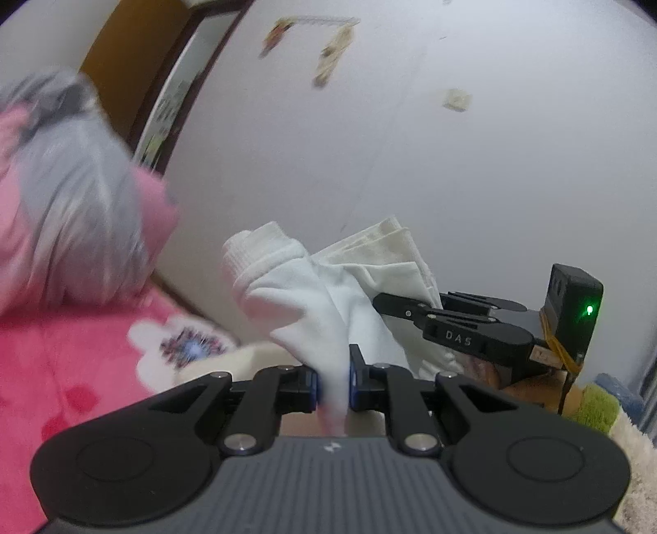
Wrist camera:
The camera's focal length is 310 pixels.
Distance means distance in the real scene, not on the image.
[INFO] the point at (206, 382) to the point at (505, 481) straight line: 9 cm
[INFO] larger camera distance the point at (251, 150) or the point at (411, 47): the point at (251, 150)
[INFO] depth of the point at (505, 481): 4 cm
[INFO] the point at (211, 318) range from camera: 142 cm
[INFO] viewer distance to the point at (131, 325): 42 cm
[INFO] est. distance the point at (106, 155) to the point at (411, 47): 119 cm
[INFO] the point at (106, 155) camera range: 38 cm
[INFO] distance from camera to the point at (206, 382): 9 cm
